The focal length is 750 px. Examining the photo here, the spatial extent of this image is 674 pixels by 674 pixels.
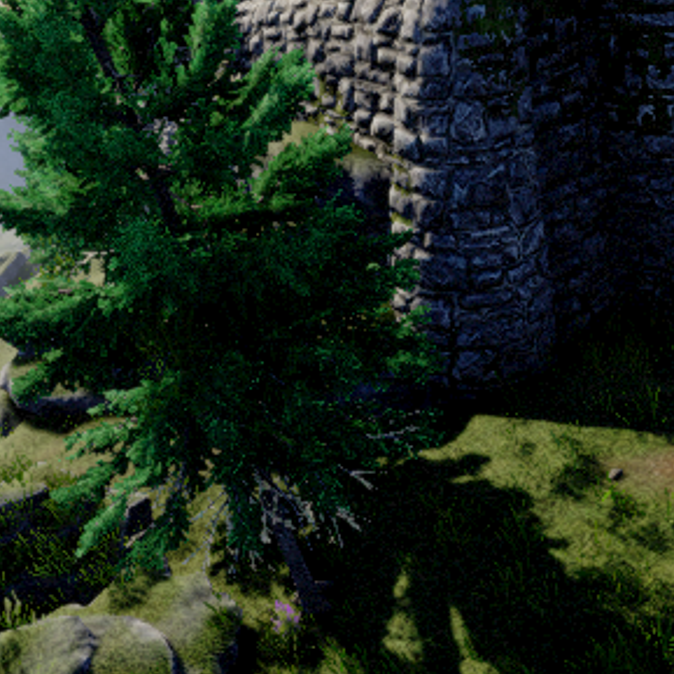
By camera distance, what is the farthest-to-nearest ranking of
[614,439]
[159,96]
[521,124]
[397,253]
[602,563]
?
[397,253]
[521,124]
[614,439]
[602,563]
[159,96]

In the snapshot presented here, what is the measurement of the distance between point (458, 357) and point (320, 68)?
794 centimetres

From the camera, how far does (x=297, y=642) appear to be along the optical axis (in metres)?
12.1

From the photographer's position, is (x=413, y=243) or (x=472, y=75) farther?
(x=413, y=243)

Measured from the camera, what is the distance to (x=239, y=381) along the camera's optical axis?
7.91m

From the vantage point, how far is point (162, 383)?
27.0 feet

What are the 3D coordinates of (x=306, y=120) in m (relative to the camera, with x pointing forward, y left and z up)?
(19.36, 0.86, 5.80)

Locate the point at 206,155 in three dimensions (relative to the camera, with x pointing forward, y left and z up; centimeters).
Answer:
(808, 148, 205)

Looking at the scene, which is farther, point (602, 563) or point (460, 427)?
point (460, 427)

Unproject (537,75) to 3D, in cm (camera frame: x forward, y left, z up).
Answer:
(1532, -404, 540)

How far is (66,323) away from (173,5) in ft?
13.2

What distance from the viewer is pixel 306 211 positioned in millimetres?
9194

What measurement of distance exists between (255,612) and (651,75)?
1303cm

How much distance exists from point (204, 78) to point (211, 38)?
44 cm

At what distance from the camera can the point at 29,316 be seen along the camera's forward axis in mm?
8713

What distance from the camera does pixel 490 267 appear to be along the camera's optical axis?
1507 cm

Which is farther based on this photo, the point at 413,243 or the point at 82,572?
the point at 413,243

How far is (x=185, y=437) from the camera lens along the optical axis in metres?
9.89

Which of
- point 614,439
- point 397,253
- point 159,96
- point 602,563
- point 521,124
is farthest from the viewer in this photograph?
point 397,253

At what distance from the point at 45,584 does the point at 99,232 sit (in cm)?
791

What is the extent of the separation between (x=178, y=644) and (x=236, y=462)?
196 inches

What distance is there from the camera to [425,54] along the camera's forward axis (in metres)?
14.3

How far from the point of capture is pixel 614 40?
15.8m
